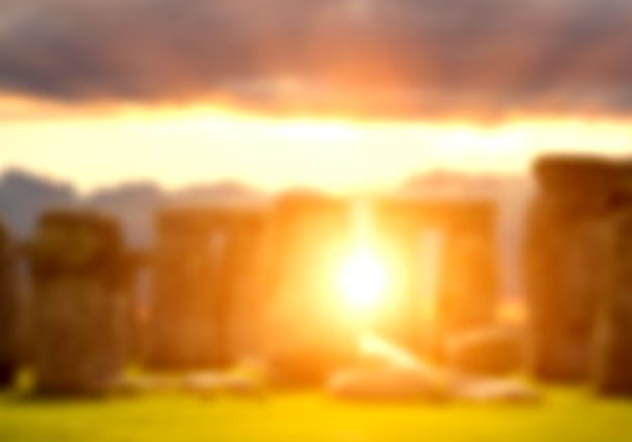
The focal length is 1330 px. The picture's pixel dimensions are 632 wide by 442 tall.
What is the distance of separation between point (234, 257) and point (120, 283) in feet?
20.9

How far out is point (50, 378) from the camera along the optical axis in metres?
18.1

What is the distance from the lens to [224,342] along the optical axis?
1006 inches

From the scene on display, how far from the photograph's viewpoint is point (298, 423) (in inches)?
576

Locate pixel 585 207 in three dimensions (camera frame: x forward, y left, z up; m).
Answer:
(21.39, -4.37, 0.21)

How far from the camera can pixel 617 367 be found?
1806cm

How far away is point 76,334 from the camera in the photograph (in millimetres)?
18365

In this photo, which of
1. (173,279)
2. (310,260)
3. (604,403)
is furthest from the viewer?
(173,279)

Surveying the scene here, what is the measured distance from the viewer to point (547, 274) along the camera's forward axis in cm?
2141

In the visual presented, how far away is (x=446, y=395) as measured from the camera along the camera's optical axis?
17587 mm

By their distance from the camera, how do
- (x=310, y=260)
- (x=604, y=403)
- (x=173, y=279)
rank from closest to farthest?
1. (x=604, y=403)
2. (x=310, y=260)
3. (x=173, y=279)

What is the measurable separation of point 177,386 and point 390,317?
8423mm

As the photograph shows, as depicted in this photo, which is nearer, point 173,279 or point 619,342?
point 619,342

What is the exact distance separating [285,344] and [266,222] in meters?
6.70

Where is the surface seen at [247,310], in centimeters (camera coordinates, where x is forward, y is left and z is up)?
(2713, 139, -182)

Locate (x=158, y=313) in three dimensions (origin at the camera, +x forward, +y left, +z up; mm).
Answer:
(25516, 3009, -1780)

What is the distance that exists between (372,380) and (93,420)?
13.9 ft

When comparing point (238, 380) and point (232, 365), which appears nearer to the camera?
point (238, 380)

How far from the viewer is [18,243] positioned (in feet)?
68.8

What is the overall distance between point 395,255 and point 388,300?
95 cm

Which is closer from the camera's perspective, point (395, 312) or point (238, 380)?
point (238, 380)

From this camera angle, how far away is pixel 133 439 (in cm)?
1327

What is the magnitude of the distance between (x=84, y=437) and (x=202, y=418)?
214 centimetres
